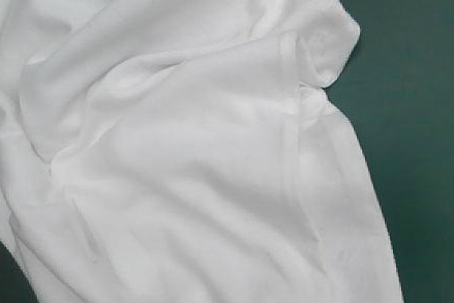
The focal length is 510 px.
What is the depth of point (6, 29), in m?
0.284
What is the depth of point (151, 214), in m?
0.281
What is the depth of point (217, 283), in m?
0.275
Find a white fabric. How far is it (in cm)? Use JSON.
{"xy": [167, 162], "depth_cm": 26.8}
